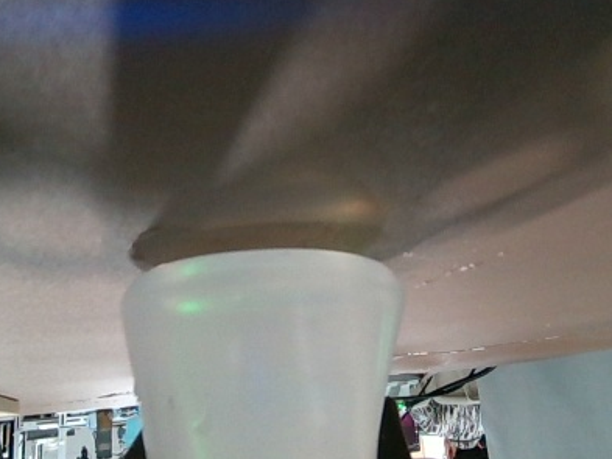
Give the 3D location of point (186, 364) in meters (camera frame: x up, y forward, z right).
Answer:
(-0.027, 0.124, -0.024)

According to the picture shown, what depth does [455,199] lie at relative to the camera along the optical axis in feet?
0.406

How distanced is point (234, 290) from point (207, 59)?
0.062m

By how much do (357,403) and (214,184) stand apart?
55mm

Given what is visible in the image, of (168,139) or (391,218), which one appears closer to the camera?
(168,139)

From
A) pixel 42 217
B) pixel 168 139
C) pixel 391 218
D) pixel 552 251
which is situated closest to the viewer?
pixel 168 139

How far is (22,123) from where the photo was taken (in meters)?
0.076

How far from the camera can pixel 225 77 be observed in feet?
0.233

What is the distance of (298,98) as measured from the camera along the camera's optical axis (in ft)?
0.254

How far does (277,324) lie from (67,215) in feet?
0.145

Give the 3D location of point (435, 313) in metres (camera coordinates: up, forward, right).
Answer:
(-0.042, 0.303, 0.065)

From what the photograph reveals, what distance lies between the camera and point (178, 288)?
12.5 centimetres

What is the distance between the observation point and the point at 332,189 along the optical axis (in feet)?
0.366

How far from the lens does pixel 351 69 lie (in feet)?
0.237

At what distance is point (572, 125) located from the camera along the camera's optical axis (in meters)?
0.093

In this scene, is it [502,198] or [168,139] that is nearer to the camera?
[168,139]

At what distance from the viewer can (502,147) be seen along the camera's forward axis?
9.9 centimetres

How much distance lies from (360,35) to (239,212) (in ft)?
0.196

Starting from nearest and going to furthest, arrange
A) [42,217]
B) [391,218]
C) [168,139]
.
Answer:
1. [168,139]
2. [42,217]
3. [391,218]

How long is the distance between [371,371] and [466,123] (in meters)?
0.060

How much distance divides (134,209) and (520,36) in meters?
0.073

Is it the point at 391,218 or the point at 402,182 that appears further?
the point at 391,218

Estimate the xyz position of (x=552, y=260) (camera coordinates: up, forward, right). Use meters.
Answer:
(-0.010, 0.195, 0.080)
